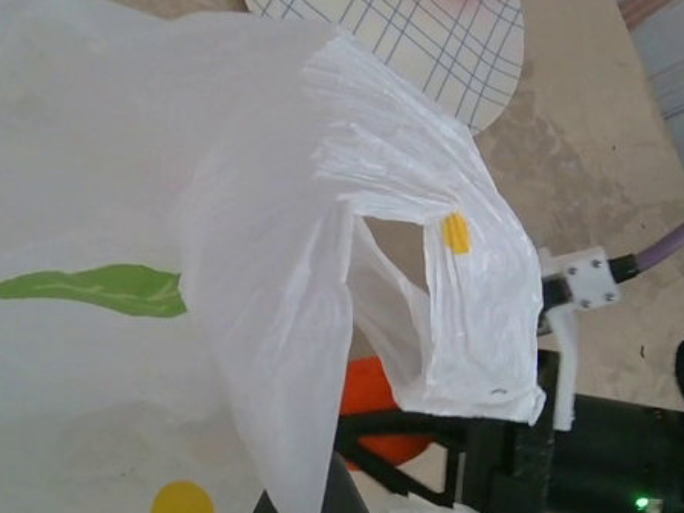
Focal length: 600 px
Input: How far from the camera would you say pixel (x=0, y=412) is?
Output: 23.3 cm
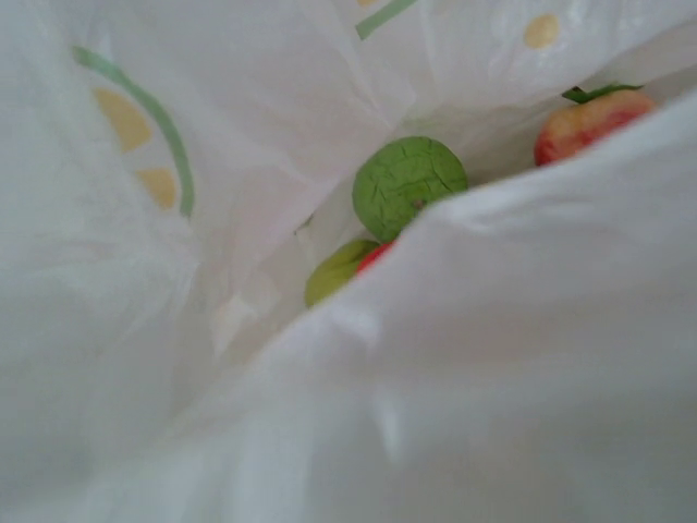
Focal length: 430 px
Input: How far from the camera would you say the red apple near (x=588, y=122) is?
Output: 21.0 cm
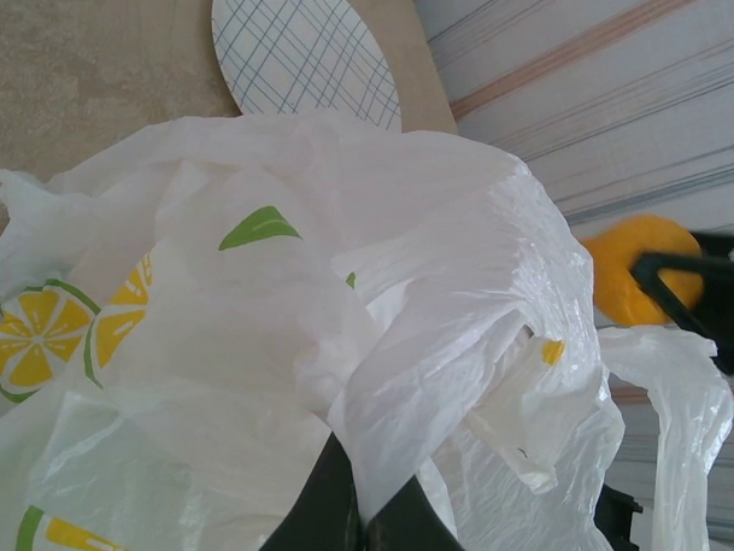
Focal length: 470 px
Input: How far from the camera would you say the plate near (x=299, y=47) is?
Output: 48.1 cm
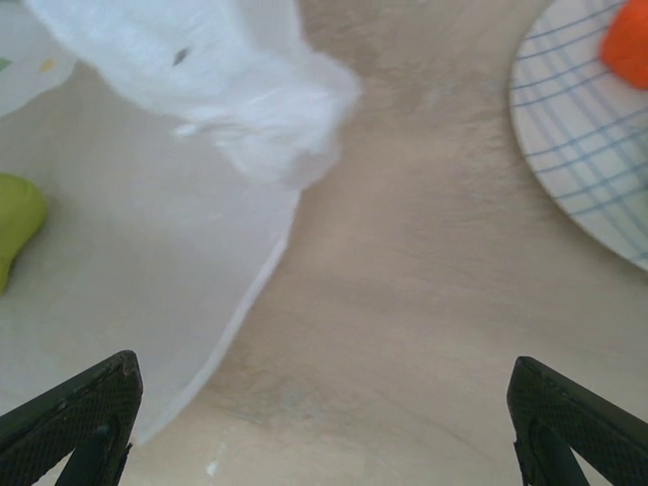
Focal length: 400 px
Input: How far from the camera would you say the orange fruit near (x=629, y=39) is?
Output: 23.2 cm
